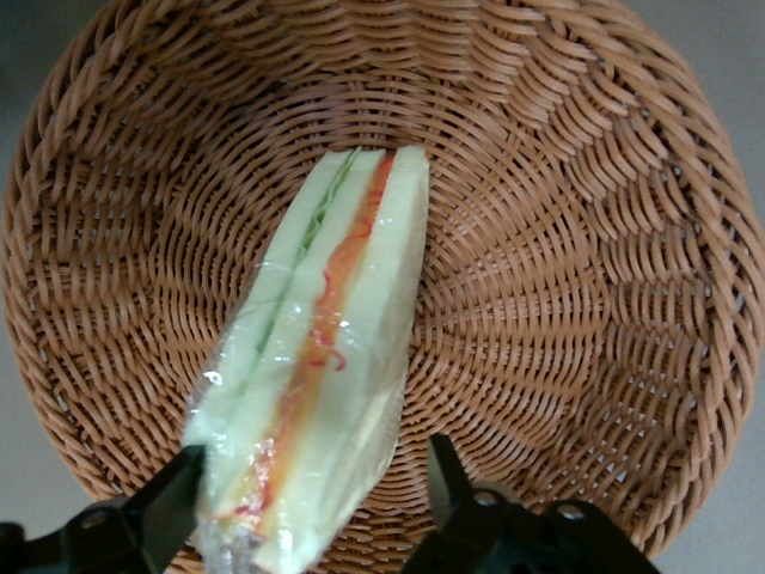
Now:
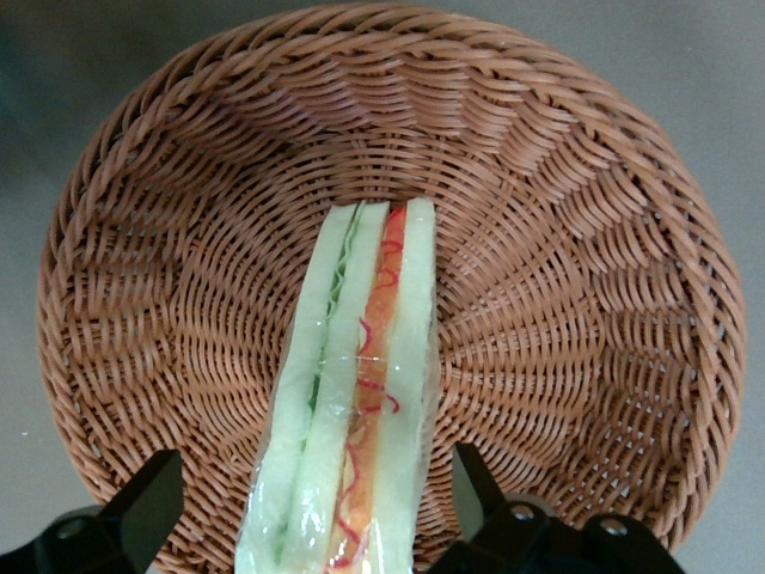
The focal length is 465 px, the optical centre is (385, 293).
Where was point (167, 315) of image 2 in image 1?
[146, 265]
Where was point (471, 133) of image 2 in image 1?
[478, 77]
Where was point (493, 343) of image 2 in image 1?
[489, 310]
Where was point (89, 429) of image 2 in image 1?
[54, 380]
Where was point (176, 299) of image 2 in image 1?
[155, 249]
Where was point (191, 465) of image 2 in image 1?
[165, 427]
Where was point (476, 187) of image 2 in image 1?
[480, 139]
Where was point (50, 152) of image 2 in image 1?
[26, 84]
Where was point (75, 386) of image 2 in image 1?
[41, 334]
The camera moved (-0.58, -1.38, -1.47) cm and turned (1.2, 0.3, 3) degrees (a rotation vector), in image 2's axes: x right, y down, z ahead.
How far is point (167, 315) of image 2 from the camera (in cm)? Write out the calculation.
Same point in image 1: (146, 265)
Lens distortion: small
Without the rotation = (146, 265) rotated by (-1.2, -0.3, -3) degrees = (142, 287)
Shift in y = 287 - 315 = -28 px
Pixels from centre = 287 - 293 = -6 px
Depth = (focal length * move down - pixels from centre * move ahead) / shift = (465 * (-1.38) - (-6) * (-1.47)) / (-28) = (-641.7 - 8.82) / (-28) = -650.52 / (-28) = 23.2 cm
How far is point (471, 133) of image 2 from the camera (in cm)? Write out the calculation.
Same point in image 1: (478, 77)
Lens distortion: small
Without the rotation = (478, 77) rotated by (-1.2, -0.3, -3) degrees = (464, 84)
Shift in y = 84 - 133 = -49 px
Pixels from centre = 84 - 293 = -209 px
Depth = (focal length * move down - pixels from centre * move ahead) / shift = (465 * (-1.38) - (-209) * (-1.47)) / (-49) = (-641.7 - 307.23) / (-49) = -948.93 / (-49) = 19.4 cm
